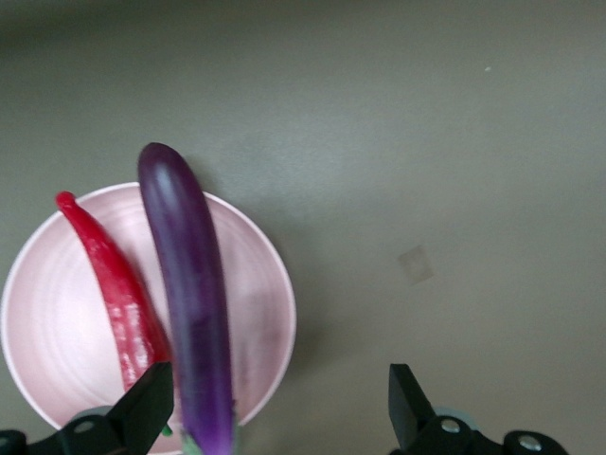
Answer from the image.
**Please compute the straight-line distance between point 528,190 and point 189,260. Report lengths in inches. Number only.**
11.0

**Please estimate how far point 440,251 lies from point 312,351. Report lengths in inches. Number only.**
5.3

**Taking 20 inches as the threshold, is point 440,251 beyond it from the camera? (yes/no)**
no

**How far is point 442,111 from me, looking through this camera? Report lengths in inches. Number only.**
11.7

